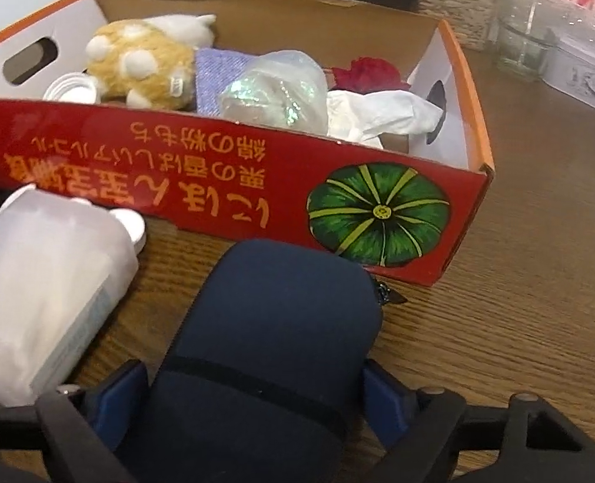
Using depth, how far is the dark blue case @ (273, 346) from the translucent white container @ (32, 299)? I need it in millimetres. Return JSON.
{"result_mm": 89}

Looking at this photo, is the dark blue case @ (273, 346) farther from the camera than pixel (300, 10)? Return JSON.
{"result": false}

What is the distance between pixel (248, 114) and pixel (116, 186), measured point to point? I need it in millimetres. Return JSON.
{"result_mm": 74}

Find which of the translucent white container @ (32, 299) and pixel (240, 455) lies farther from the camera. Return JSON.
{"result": "translucent white container @ (32, 299)"}

